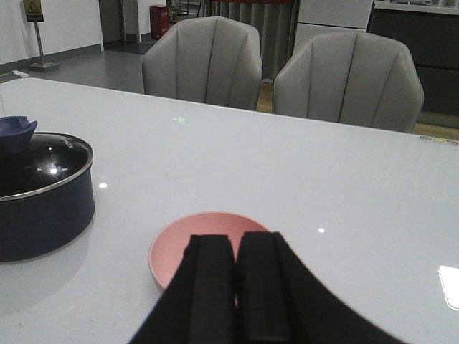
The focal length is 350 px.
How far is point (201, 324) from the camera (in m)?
0.078
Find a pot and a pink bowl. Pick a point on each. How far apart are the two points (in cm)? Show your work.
Pot: pixel (46, 200), depth ≈ 38.8 cm
Pink bowl: pixel (168, 246), depth ≈ 39.1 cm
Offset across the image ≈ 14.2 cm
Depth offset = 39.1 - 38.8 = 0.3 cm
Distance = sqrt(offset across the image^2 + depth offset^2) = sqrt(14.2^2 + 0.3^2) = 14.2 cm
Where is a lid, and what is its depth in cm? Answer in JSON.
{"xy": [53, 159], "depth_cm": 42.7}
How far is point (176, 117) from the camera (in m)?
0.866
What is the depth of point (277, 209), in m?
0.534
